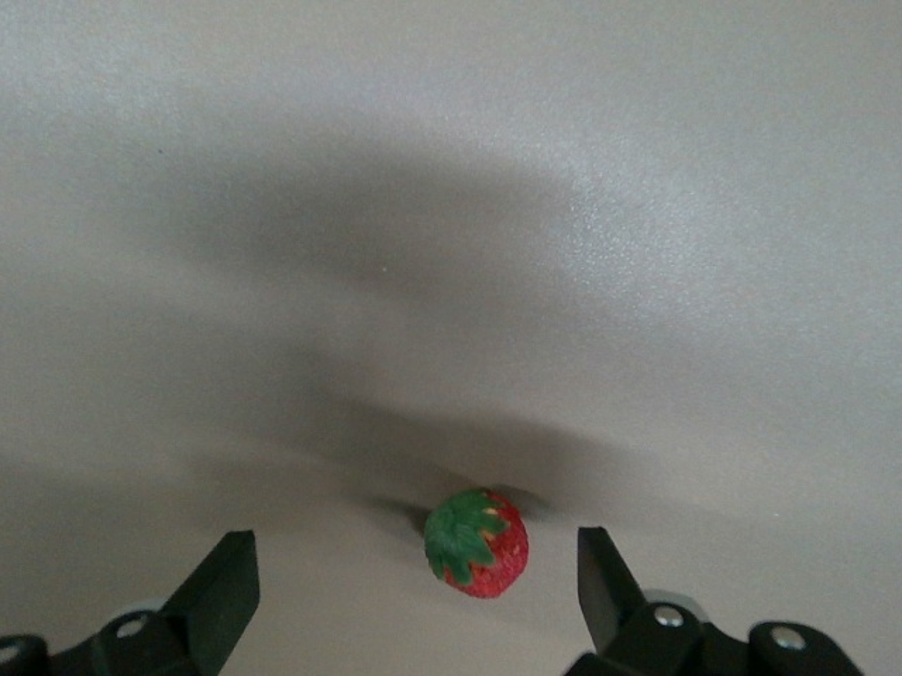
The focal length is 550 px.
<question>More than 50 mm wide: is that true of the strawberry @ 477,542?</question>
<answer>no</answer>
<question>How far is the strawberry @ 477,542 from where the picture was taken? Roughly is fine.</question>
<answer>~154 mm</answer>
